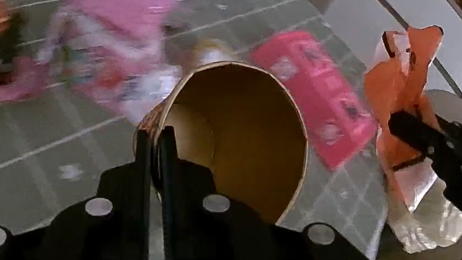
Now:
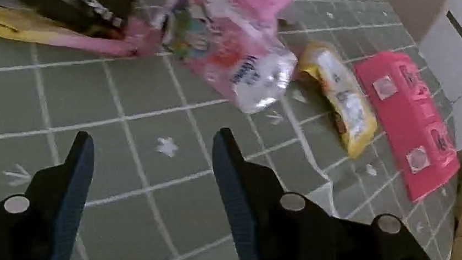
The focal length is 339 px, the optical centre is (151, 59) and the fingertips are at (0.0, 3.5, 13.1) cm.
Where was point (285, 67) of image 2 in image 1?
[167, 81]
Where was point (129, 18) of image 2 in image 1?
[16, 60]
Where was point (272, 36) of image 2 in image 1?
[152, 51]
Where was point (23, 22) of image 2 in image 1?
out of view
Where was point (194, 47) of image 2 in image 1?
[80, 75]
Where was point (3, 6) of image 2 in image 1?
out of view
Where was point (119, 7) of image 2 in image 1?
[5, 51]
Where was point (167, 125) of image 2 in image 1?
[69, 152]
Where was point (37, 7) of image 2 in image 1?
out of view
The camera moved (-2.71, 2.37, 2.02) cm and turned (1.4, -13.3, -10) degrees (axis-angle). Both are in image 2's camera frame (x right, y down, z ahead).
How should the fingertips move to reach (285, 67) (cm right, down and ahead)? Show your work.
Match in image 1: (167, 81)
Lens distortion: too large to triangulate
Depth by eye: about 23.2 cm
Right of the camera: about 9.7 cm
Down from the camera: about 0.6 cm
Offset = (right, down, depth) - fingertips = (9.7, 0.6, 23.2) - (0.0, 3.5, 13.1) = (9.7, -2.9, 10.1) cm
Would closing now pinch that exact spot? no
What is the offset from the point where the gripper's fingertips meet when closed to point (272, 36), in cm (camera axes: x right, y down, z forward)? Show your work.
Match in image 1: (152, 51)
Lens distortion: too large to triangulate
Depth by eye: about 24.8 cm
Right of the camera: about 9.3 cm
Down from the camera: about -1.8 cm
Offset = (right, down, depth) - fingertips = (9.3, -1.8, 24.8) - (0.0, 3.5, 13.1) = (9.3, -5.3, 11.7) cm
Would closing now pinch that exact spot? no
